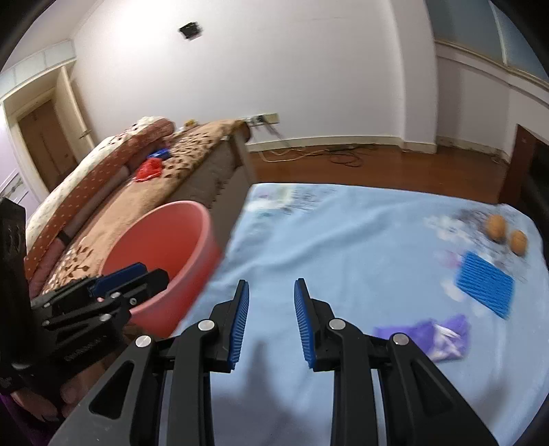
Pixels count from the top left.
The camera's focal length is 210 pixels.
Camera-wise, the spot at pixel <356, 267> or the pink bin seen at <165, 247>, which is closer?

The spot at pixel <356, 267>.

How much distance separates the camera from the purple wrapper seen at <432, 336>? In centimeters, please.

About 14.0 cm.

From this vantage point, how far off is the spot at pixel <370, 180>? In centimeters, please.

About 114.8 cm.

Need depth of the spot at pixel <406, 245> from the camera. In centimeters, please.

About 22.1 cm.

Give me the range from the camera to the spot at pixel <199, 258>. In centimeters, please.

About 23.4 cm.

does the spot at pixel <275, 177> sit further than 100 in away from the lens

No.

